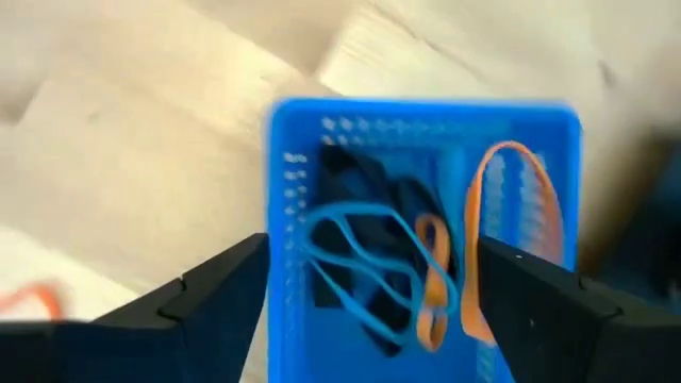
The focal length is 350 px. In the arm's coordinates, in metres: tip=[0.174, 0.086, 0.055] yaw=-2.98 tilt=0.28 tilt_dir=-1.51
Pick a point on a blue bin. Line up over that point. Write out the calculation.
Blue bin: pixel (417, 134)
Going straight down, the gripper lands at: (360, 224)
Offset right in the picture ≈ 0.025 m
Offset up in the picture ≈ 0.039 m
Picture right, in the arm's axes = (cos(yaw), sin(yaw)) = (cos(-2.98), sin(-2.98)) = (-0.987, -0.161)
Picture up, in the arm's axes = (-sin(yaw), cos(yaw)) = (0.161, -0.987)
Move = offset right · picture right + offset up · picture up = 0.025 · (-0.987, -0.161) + 0.039 · (0.161, -0.987) = (-0.018, -0.043) m
New position = tip + move = (0.174, 0.086) + (-0.018, -0.043) = (0.156, 0.043) m
Length of the move = √((-0.018)² + (-0.043)²) = 0.047 m
Lined up to begin with (within 0.02 m)? 0.047 ≥ 0.02, so no
